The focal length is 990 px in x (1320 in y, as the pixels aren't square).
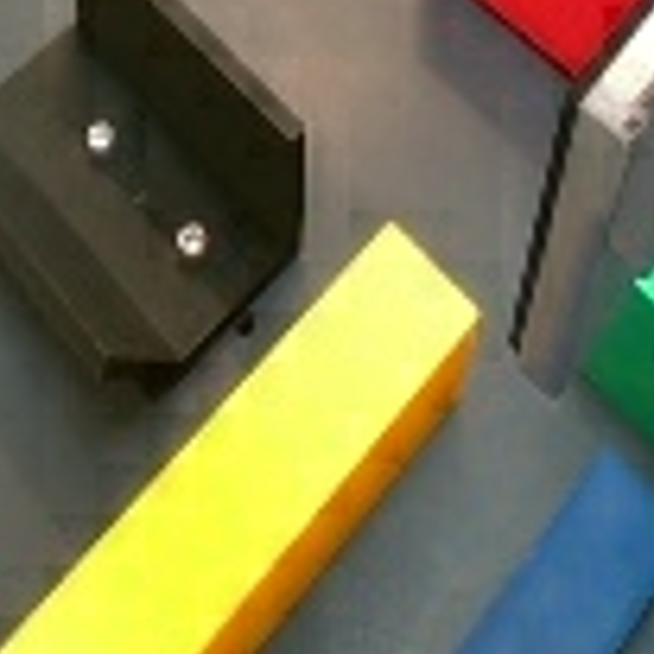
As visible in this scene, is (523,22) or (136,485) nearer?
(136,485)

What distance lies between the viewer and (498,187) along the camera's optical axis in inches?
14.60

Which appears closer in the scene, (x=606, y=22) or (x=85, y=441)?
(x=85, y=441)

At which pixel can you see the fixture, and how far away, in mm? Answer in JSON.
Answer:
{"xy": [111, 187], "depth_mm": 356}

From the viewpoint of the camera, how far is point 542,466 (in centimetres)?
32.3

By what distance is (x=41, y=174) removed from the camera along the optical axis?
35.8 centimetres

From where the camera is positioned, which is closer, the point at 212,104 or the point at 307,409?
the point at 307,409

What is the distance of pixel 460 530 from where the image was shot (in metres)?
0.31

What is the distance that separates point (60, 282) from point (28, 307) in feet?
0.14

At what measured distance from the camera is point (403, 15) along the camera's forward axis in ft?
1.33

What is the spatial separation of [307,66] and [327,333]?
0.13 meters

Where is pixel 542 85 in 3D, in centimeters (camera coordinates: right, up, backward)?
(8.5, 7.1, -39.4)

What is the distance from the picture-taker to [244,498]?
0.895 ft

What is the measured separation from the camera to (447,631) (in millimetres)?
299

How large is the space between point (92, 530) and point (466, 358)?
0.408ft

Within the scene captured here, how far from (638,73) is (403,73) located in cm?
28.4

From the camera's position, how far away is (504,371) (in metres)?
0.34

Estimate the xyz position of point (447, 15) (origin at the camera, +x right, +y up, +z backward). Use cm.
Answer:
(4.9, 9.6, -40.9)
